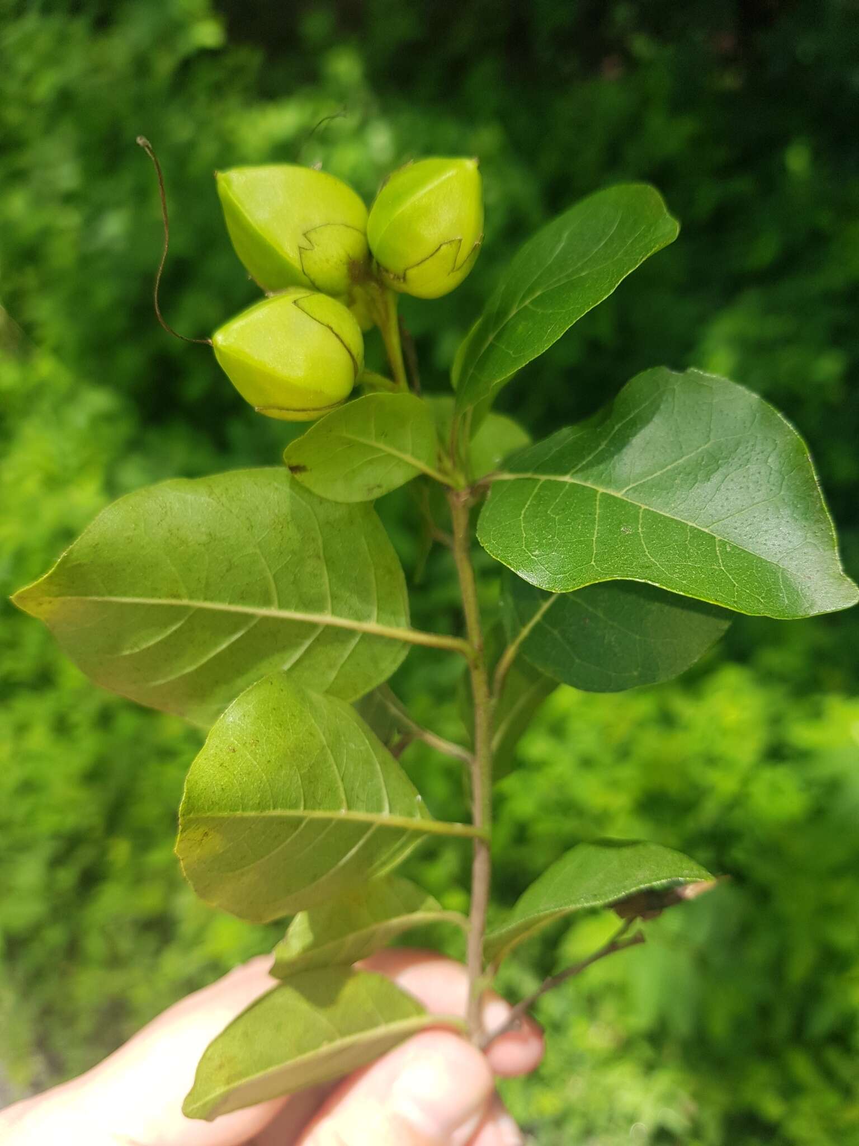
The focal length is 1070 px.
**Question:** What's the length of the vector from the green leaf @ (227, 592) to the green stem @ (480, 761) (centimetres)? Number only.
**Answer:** 5.2

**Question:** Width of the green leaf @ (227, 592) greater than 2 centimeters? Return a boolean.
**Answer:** true

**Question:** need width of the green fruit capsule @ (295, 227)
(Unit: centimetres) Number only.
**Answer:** 1.6

